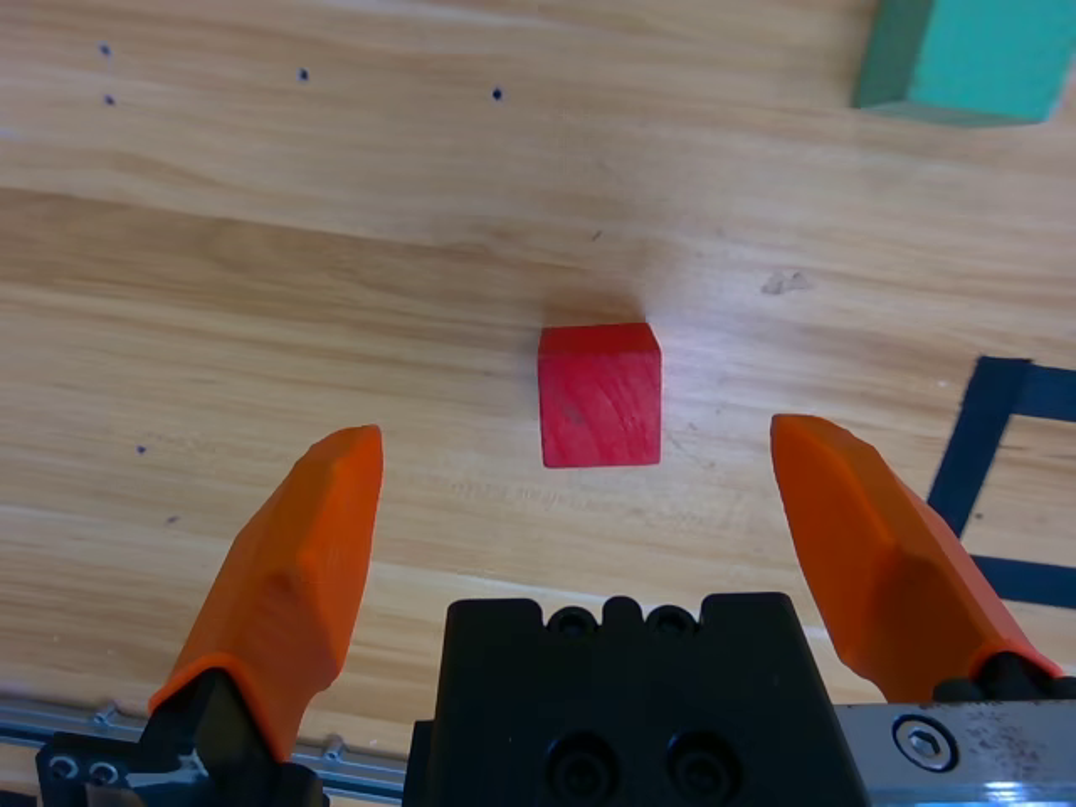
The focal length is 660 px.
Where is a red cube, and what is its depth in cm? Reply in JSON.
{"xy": [599, 370], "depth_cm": 21.2}
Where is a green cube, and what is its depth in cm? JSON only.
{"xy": [962, 63], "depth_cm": 17.7}
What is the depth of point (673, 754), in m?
0.064
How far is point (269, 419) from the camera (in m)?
0.272
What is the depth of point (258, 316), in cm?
25.7
